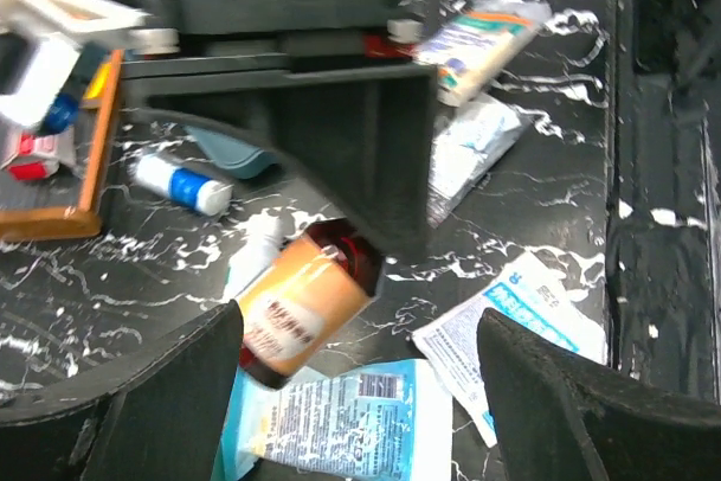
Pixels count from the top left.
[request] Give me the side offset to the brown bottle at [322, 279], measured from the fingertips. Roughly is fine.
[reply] 15mm to the left
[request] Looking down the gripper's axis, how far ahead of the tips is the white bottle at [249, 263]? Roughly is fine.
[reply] 139mm
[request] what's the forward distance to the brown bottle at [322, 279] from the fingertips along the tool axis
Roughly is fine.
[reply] 32mm
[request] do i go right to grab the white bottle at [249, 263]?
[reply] nope
